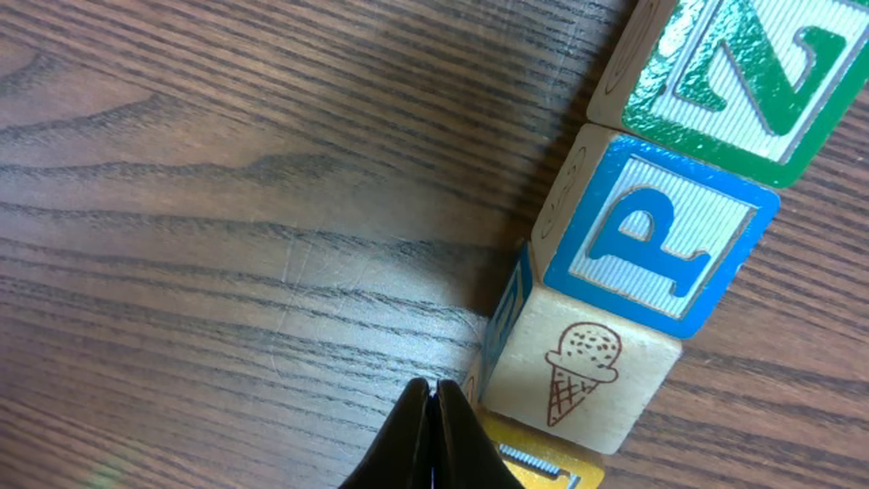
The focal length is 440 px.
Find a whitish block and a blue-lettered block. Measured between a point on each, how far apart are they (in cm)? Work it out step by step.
Whitish block: pixel (735, 76), depth ~ 6.6 cm
Blue-lettered block: pixel (653, 222), depth ~ 7.4 cm
Difference across the image ~ 2.3 cm
Depth difference = 7.4 - 6.6 = 0.8 cm
Distance = sqrt(difference across the image**2 + depth difference**2) = sqrt(2.3**2 + 0.8**2) = 2.4 cm
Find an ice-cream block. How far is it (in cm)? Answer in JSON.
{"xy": [577, 364], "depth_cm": 8.6}
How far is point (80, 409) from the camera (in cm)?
15.2
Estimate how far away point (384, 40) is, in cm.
10.0
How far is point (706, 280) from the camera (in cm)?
7.6
